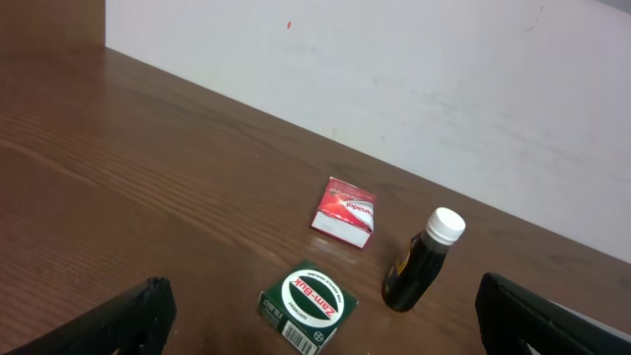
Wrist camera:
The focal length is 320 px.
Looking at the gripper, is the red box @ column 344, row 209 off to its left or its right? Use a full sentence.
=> The red box @ column 344, row 209 lies to the gripper's right.
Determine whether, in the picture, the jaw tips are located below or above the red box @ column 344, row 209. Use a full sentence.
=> In the picture, the jaw tips are below the red box @ column 344, row 209.
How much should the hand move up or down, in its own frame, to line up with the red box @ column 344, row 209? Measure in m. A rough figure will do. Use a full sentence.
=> The up/down move of the end effector in its own frame that lines it up with the red box @ column 344, row 209 is 0.13 m down.
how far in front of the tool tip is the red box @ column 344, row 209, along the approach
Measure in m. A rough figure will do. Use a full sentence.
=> The axial distance from the jaws to the red box @ column 344, row 209 is 0.25 m.
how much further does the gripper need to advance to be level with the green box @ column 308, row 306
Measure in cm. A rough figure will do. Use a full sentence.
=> Looking down the gripper's axis, the fingertips are behind the green box @ column 308, row 306 by 12 cm.
